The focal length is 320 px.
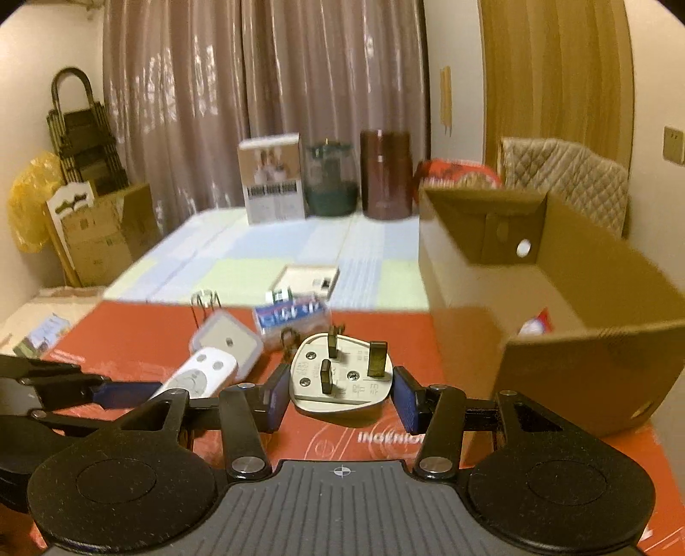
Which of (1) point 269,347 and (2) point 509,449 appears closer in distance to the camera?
(2) point 509,449

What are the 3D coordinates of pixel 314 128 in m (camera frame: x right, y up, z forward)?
(-0.134, 0.827, 1.426)

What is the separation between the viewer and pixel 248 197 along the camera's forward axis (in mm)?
659

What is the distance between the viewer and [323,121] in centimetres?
138.0

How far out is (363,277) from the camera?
0.470 metres

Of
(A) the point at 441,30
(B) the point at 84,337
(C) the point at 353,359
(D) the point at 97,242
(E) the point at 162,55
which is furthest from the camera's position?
(E) the point at 162,55

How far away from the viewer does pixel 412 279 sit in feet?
1.490

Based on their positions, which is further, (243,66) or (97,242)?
(243,66)

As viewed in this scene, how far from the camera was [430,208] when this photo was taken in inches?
12.82

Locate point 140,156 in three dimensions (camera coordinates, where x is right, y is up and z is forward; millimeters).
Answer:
(-1195, 836, 1508)

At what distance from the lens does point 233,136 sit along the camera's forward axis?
144.5 cm

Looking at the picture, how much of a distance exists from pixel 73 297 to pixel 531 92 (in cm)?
173.5

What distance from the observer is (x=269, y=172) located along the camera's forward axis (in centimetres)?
63.1

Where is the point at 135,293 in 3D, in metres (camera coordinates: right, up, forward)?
(-0.356, 0.006, 0.474)

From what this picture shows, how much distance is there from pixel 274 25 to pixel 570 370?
66.48 inches

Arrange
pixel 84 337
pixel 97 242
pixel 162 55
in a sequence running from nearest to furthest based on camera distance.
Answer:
1. pixel 84 337
2. pixel 97 242
3. pixel 162 55

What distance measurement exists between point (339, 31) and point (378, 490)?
166.5cm

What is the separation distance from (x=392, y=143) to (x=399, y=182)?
3.32 inches

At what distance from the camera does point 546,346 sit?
142 millimetres

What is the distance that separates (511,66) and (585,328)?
62.4cm

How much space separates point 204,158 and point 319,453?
5.576 feet

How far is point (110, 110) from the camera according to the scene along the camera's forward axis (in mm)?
1361
